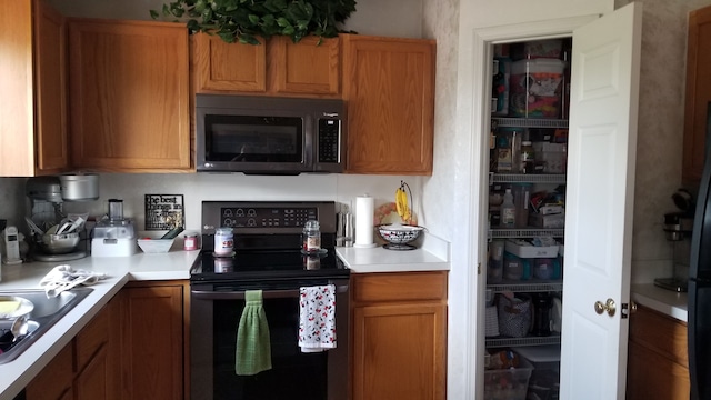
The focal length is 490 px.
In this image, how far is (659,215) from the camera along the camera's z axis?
209 cm

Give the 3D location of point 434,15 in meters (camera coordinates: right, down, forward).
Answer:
(0.43, -1.01, 2.70)

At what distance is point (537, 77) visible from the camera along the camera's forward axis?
281cm

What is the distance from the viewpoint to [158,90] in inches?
95.3

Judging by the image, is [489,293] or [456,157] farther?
[489,293]

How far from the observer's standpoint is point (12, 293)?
1.83 meters

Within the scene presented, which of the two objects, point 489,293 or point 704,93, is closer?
point 704,93

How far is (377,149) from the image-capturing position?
8.71 feet

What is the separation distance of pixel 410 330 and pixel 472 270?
440 mm

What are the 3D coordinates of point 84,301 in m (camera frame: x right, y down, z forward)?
(-0.96, 0.36, 1.75)

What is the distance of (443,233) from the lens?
255 cm

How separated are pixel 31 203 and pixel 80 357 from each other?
121 cm

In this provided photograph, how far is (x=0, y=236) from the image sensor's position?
2.27 m

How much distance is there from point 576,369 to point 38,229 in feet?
8.27

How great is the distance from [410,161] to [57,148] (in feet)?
5.58

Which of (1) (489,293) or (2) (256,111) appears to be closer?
(2) (256,111)

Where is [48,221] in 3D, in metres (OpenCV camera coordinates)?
(-1.55, 0.11, 2.50)

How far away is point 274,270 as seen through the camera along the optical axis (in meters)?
2.28

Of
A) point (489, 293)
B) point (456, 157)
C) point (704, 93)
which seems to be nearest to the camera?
point (704, 93)

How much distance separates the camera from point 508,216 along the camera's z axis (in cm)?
287

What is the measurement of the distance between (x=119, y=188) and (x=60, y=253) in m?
0.47

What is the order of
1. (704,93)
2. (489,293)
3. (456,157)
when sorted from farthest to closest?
(489,293)
(456,157)
(704,93)

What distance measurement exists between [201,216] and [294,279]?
802 millimetres
